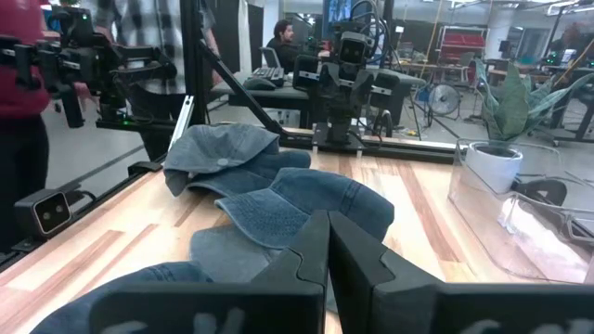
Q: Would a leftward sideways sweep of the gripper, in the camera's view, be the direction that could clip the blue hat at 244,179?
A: yes
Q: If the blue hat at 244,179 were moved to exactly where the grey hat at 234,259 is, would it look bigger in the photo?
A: yes
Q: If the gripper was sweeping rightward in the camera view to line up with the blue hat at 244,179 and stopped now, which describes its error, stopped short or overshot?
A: overshot
